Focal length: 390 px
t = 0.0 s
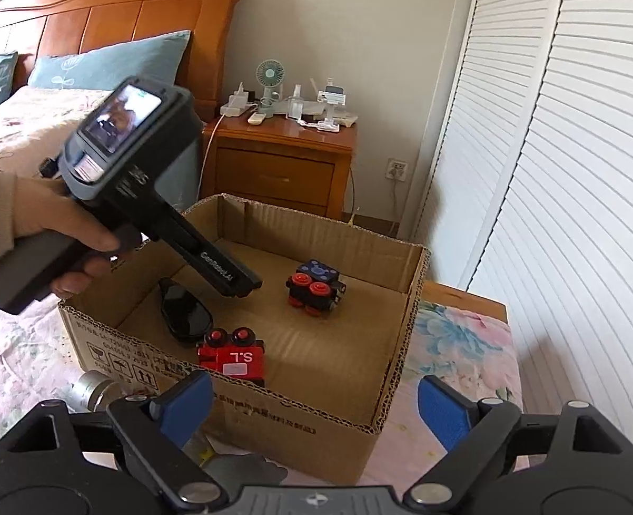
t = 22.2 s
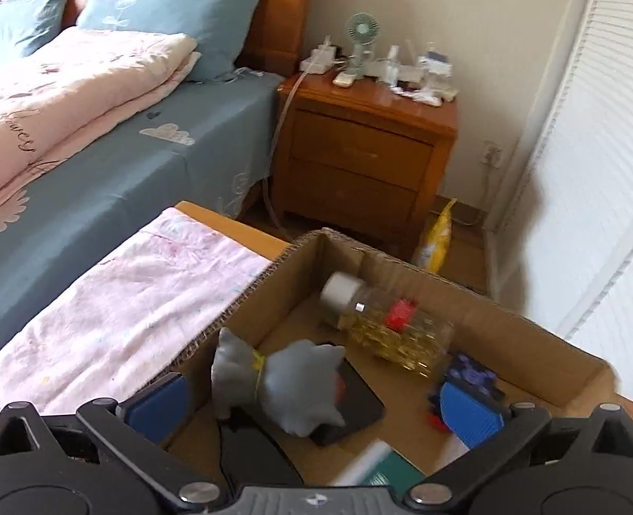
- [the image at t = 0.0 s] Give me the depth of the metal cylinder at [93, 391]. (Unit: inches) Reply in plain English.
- 9.3 inches from the camera.
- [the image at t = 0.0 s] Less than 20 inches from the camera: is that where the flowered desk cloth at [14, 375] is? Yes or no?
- yes
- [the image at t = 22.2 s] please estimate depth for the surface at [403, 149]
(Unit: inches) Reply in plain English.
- The depth is 38.8 inches.
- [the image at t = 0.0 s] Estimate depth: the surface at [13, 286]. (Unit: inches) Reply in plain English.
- 7.3 inches from the camera.
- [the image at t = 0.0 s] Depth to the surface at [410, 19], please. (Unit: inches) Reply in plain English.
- About 49.0 inches from the camera.
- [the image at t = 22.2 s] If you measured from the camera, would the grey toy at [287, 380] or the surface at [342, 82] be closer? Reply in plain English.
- Pretty sure it's the grey toy at [287, 380].
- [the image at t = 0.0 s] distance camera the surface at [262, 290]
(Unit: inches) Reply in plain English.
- Roughly 15.9 inches from the viewpoint.
